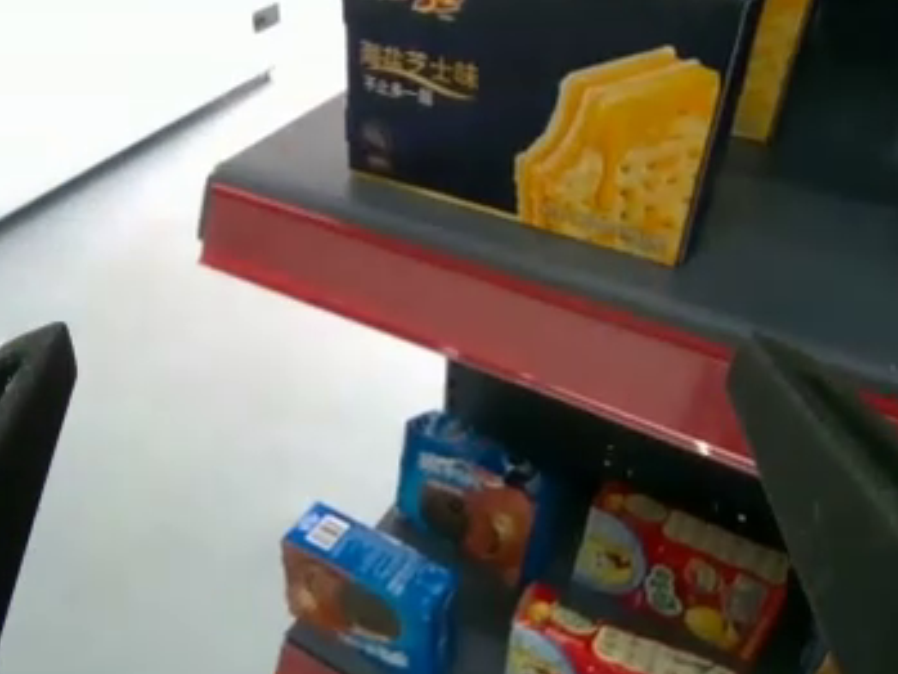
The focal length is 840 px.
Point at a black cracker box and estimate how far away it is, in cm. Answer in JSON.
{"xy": [549, 55], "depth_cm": 30.4}
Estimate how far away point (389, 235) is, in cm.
35.2
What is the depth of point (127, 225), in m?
2.00
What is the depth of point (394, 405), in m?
1.51
